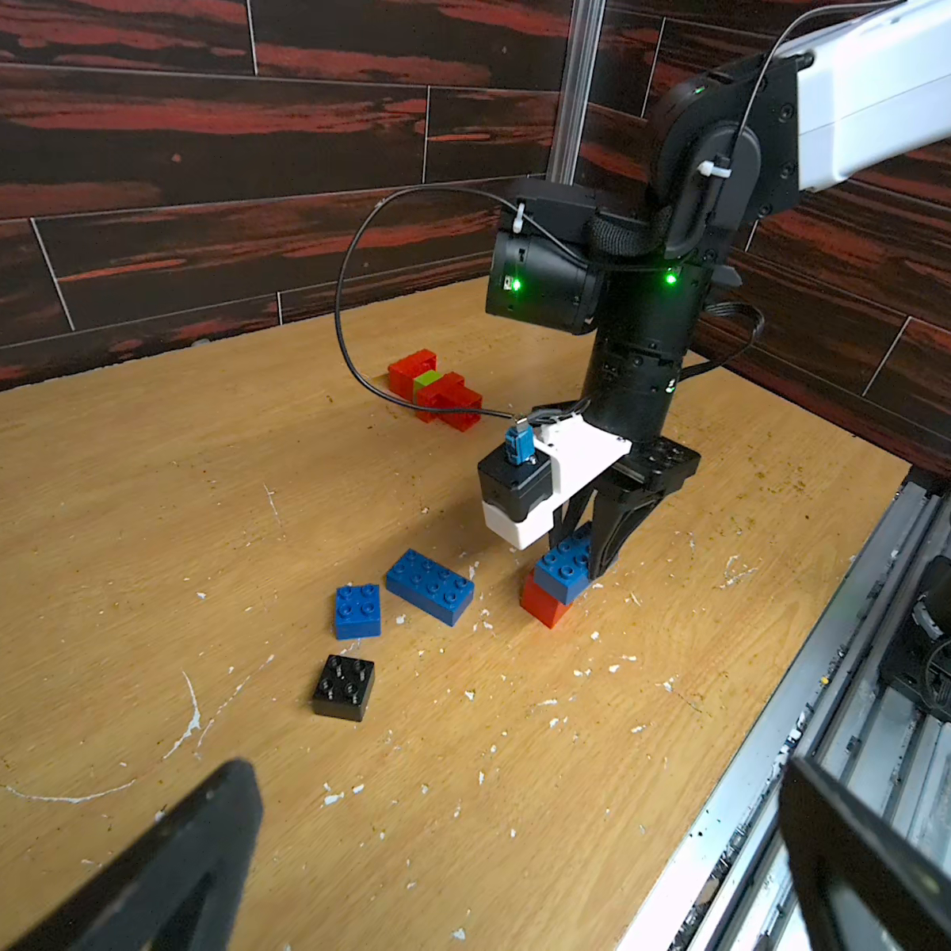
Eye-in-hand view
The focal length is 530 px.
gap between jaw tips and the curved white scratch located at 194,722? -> 12.8 inches
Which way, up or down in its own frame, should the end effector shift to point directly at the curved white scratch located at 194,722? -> down
